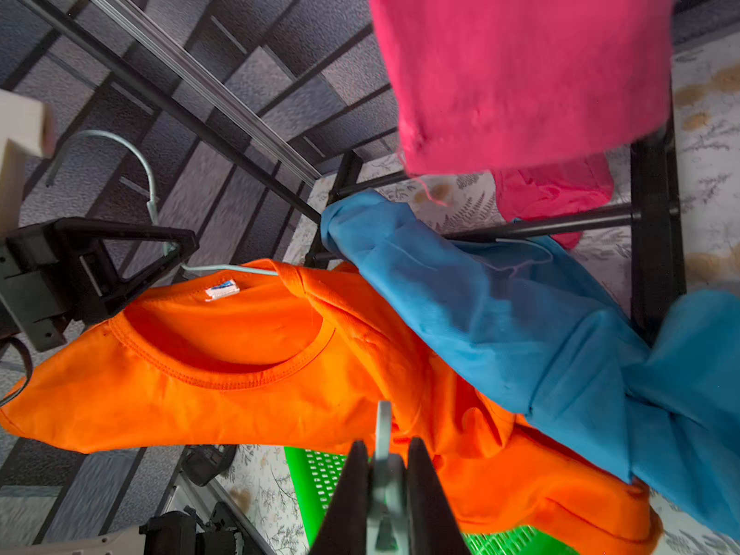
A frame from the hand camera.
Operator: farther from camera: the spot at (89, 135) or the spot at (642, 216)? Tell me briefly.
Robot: The spot at (89, 135) is deeper.
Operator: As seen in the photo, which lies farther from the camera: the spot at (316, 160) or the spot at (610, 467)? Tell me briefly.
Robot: The farther one is the spot at (316, 160).
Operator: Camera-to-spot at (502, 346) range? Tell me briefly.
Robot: 20.8 cm.
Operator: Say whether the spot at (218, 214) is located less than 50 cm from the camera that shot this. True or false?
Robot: False.
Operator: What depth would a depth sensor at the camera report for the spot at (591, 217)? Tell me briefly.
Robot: The depth is 32.6 cm.
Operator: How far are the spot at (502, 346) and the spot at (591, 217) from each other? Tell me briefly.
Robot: Around 21.8 cm, point to point.
